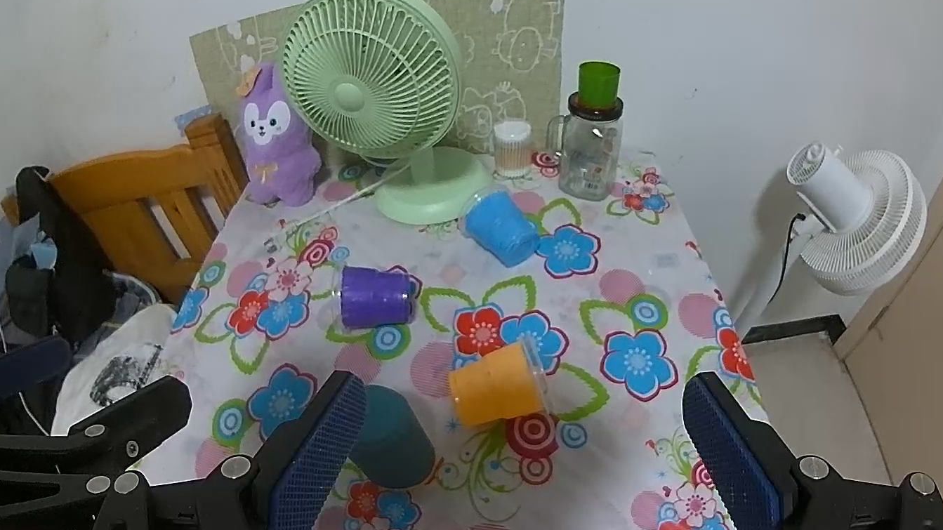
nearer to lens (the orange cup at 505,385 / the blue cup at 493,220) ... orange cup
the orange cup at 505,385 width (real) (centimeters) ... 6
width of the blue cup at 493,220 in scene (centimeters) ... 6
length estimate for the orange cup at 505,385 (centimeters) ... 8
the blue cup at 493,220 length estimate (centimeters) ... 10
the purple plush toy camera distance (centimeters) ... 56
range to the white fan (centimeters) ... 57
